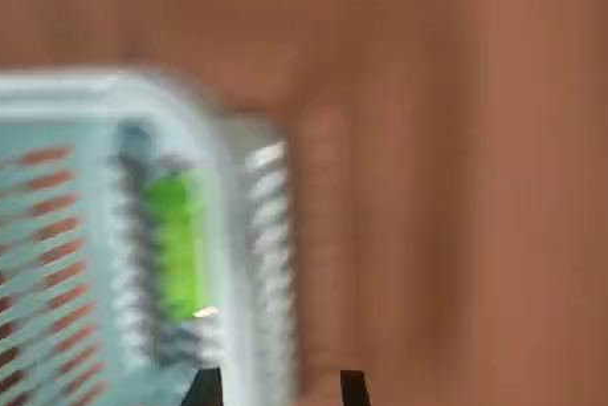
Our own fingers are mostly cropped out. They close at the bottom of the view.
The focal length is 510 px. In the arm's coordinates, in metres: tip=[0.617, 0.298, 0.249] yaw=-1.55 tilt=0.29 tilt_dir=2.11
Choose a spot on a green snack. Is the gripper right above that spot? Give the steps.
Green snack: pixel (174, 204)
Going straight down, the gripper lands at: (380, 205)
Gap right in the picture ≈ -0.153 m
Gap up in the picture ≈ 0.000 m
Picture right, in the arm's axes = (cos(yaw), sin(yaw)) = (cos(-1.55), sin(-1.55)) = (0.021, -1.000)
Picture up, in the arm's axes = (-sin(yaw), cos(yaw)) = (1.000, 0.021)
Move = gap right × picture right + gap up × picture up = -0.153 × (0.021, -1.000) + 0.000 × (1.000, 0.021) = (-0.003, 0.153) m
Target = tip + move = (0.617, 0.298) + (-0.003, 0.153) = (0.614, 0.451) m
Distance to move = √((-0.003)² + 0.153²) = 0.153 m
Lined up (within 0.02 m)? 0.153 ≥ 0.02, so no
